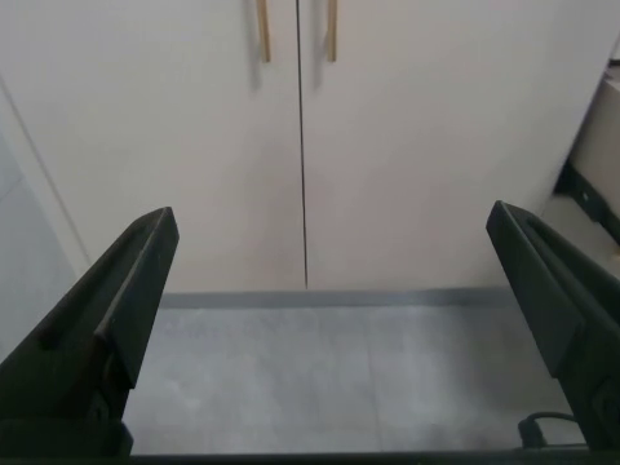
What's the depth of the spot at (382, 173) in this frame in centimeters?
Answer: 65.0
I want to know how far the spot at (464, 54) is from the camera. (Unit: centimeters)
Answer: 53.2
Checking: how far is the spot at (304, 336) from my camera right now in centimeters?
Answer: 90.1
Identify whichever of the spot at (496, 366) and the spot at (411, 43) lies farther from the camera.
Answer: spot at (496, 366)
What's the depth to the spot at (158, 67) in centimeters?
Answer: 52.8
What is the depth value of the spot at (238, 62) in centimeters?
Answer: 52.8
